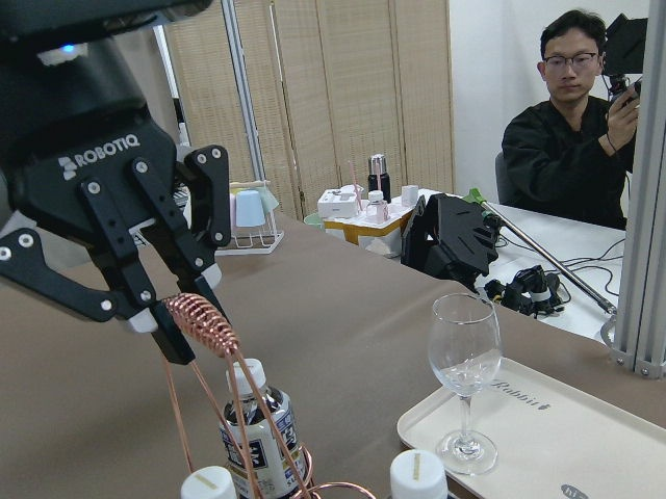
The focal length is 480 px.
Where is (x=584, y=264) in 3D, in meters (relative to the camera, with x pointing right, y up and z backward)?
(0.622, -0.041, -1.196)

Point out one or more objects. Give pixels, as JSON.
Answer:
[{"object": "wire handle", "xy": [208, 330]}]

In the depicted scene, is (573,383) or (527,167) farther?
(527,167)

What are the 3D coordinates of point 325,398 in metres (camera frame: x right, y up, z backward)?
(-0.013, -0.218, -0.696)

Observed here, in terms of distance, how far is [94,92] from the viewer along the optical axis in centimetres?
21.7

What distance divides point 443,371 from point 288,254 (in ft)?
2.51

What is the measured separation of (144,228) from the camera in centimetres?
25.8

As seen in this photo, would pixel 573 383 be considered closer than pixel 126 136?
No

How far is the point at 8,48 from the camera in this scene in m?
0.19

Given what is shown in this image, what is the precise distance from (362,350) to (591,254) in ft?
2.55

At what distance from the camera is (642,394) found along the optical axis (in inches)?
24.51

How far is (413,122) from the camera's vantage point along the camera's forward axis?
2.59m

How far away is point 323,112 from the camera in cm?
225.4

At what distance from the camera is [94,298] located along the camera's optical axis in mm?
229

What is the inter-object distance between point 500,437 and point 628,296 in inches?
10.01

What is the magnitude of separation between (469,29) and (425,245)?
2290mm

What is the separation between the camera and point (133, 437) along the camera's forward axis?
672 millimetres
